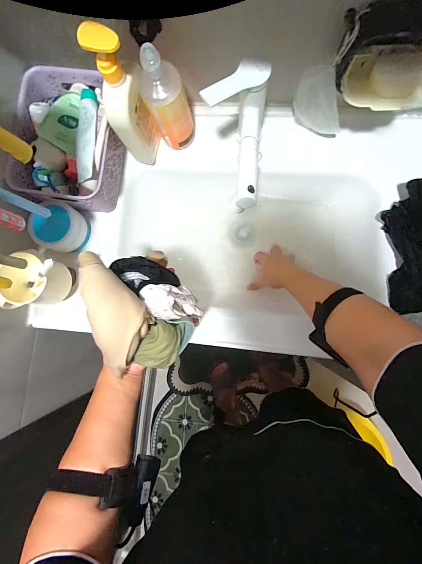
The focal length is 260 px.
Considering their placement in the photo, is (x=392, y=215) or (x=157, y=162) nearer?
(x=392, y=215)

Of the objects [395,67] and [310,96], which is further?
[310,96]

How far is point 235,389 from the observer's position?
1252 mm

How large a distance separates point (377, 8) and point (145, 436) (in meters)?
1.537

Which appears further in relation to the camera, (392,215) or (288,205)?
(288,205)

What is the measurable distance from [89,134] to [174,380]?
113.8 cm

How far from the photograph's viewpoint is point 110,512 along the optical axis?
289 millimetres

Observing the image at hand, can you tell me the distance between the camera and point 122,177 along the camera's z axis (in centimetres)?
55.2

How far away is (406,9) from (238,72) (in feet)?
0.710

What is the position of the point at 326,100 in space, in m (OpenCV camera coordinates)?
(0.193, -0.305, 0.440)

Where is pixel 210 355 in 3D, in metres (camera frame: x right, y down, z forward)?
(-0.003, 0.365, 1.297)

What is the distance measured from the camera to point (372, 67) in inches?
14.80

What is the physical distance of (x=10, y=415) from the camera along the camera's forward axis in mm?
504

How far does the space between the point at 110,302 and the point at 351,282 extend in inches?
18.86

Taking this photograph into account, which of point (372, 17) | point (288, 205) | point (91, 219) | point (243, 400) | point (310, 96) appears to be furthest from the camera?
point (243, 400)

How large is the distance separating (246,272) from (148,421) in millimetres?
1051

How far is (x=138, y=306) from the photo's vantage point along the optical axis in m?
0.296

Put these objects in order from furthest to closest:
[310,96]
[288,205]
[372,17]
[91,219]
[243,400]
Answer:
[243,400], [288,205], [91,219], [310,96], [372,17]

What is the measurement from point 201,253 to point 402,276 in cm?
39.7

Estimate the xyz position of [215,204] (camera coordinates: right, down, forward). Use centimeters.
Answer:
(1.0, -18.0, 61.4)

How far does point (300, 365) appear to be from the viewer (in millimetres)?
1263

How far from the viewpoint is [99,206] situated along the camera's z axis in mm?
505

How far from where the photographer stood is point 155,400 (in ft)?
4.276
